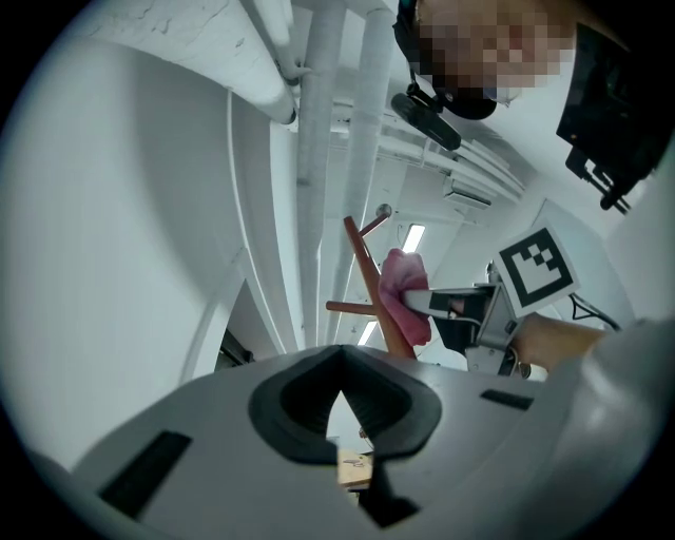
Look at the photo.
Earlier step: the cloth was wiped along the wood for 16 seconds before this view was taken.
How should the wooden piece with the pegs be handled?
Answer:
Grip it firmly by its main post rather than by a peg, and keep it steady so it doesn't tip.
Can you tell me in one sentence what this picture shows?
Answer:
A fisheye view looks up past a black-tipped gripper toward a white ceiling with pipes and lights, where a pink cloth is held against a reddish-brown wooden stand and a person's blurred face is at the top.
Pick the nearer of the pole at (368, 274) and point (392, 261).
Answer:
point (392, 261)
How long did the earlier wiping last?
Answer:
16 seconds
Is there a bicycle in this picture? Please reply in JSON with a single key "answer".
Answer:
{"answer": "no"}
